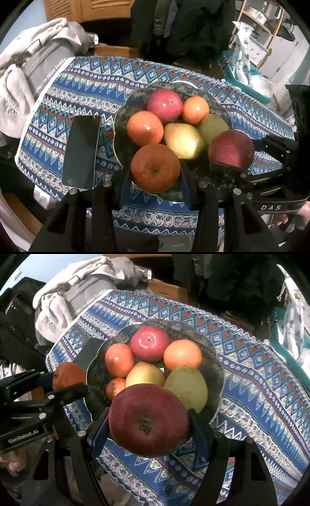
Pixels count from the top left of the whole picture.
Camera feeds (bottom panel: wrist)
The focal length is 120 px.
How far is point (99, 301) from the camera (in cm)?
35.1
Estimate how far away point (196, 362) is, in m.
0.177
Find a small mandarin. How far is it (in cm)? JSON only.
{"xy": [115, 388], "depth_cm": 19.7}
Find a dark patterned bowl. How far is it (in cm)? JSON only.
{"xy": [215, 374], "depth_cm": 16.2}
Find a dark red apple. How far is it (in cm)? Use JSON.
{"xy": [148, 420], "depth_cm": 7.8}
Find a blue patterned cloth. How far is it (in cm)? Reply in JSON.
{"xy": [252, 374], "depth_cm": 15.7}
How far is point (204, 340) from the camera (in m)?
0.180
